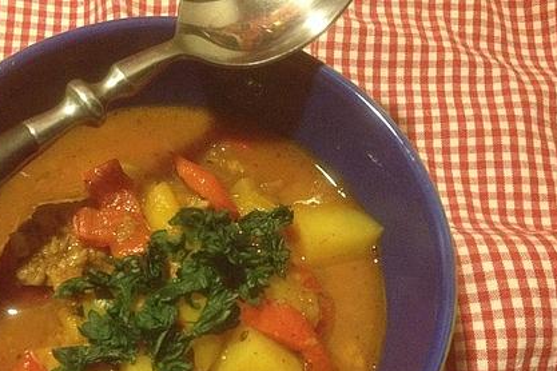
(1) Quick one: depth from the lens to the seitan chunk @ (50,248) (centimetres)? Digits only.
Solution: 36.3
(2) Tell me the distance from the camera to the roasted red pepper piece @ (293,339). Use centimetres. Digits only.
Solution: 34.4
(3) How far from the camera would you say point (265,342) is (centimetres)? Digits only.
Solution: 33.8
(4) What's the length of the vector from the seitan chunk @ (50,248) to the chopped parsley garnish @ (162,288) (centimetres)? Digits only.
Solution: 4.0
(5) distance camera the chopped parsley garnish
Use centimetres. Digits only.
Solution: 34.1
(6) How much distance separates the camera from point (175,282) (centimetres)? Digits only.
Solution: 34.1
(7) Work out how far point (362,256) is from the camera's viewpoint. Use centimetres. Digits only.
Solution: 37.5
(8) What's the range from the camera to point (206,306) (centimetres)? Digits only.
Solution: 33.6
